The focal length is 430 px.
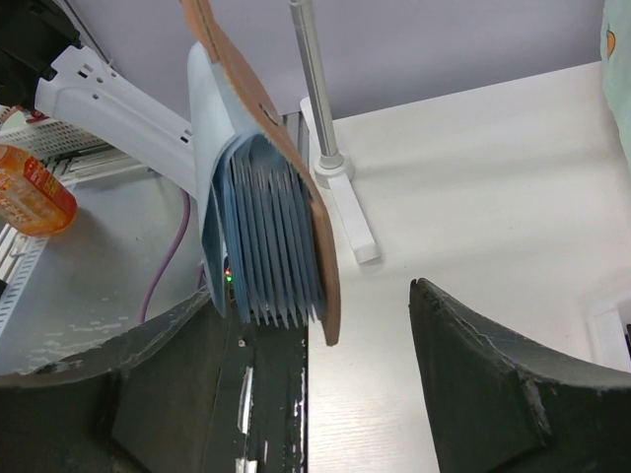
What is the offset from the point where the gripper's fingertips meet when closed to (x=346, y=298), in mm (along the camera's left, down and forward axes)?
(-36, 57, 362)

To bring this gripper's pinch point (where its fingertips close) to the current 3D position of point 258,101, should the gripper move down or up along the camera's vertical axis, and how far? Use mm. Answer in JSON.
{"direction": "up", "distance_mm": 51}

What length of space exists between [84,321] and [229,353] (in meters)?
0.244

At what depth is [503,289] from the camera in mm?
464

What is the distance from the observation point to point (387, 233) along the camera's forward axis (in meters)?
0.555

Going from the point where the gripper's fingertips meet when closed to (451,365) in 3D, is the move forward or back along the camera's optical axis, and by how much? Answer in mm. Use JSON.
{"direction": "back", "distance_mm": 49}

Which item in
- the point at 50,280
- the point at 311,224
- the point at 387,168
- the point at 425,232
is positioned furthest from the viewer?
the point at 50,280

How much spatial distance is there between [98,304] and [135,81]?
38.4 centimetres

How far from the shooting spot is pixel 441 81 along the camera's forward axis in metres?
0.718

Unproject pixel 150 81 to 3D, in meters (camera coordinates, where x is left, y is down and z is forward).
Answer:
(0.284, -0.268, 0.737)

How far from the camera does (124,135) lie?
0.411 m

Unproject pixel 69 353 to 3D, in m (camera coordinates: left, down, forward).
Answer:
(0.328, 0.156, 0.571)

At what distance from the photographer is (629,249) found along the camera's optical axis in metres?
0.453

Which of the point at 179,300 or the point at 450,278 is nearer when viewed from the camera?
the point at 450,278

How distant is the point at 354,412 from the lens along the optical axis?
0.428 m

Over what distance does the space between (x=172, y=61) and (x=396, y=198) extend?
1.445 ft

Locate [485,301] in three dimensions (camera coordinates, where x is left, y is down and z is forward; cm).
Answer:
(-18.7, 7.1, 46.2)

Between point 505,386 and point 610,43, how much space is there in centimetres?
60.7

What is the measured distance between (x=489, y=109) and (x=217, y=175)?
0.643 m

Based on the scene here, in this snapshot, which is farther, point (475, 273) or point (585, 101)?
point (585, 101)

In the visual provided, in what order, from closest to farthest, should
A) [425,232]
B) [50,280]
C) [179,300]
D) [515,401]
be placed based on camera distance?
[515,401] < [425,232] < [179,300] < [50,280]

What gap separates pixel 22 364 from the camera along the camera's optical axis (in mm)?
581

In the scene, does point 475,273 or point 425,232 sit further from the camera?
point 425,232

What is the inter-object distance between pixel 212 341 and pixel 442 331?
2.53 inches

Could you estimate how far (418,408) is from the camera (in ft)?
1.354

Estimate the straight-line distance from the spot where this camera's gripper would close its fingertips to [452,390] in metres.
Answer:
0.062

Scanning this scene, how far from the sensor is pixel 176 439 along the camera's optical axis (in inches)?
3.72
